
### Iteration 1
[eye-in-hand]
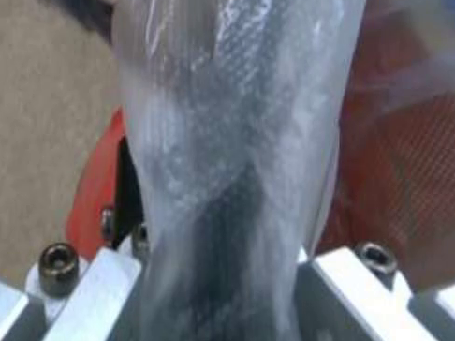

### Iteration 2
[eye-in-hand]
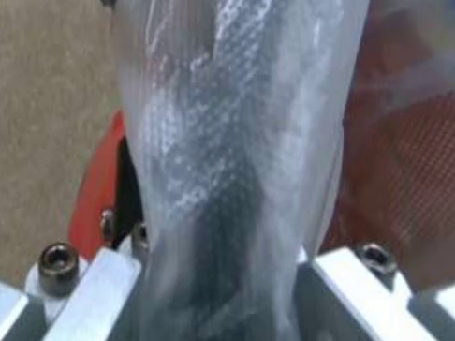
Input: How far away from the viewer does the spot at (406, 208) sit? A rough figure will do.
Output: That's 236 mm.
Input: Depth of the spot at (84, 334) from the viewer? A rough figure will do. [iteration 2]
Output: 73 mm.
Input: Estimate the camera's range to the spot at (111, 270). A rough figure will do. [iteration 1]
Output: Roughly 88 mm from the viewpoint.
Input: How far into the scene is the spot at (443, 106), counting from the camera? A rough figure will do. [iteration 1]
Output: Approximately 216 mm.
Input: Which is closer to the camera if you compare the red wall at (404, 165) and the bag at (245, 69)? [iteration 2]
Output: That's the bag.
